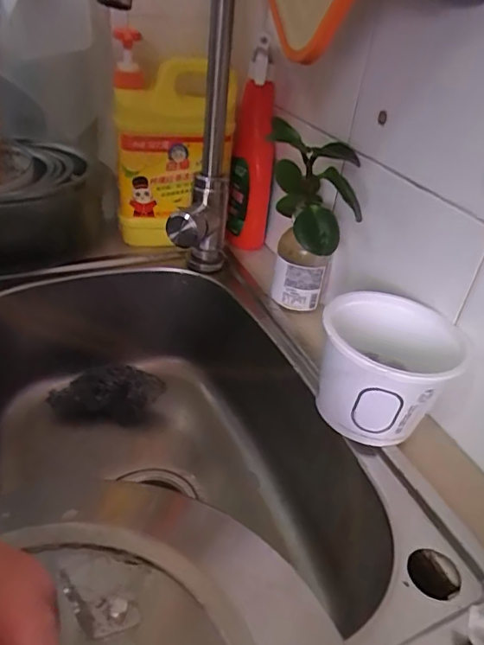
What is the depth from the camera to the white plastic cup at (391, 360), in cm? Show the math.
Edge pixels: (380, 292), (380, 447)
Real size across the line of sight ≈ 12.7 cm
Apparent size = 447 − 292 = 155 px
Focal length ≈ 500 px
Distance from the camera = focal length × real size / apparent size = 500 × 12.7 / 155 = 41.0 cm
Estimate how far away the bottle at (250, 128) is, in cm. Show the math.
Edge pixels: (261, 33), (246, 250)
Real size across the line of sight ≈ 26.5 cm
Apparent size = √((261 − 246)² + (250 − 33)²) = 218 px
Distance from the camera = focal length × real size / apparent size = 500 × 26.5 / 218 = 60.8 cm
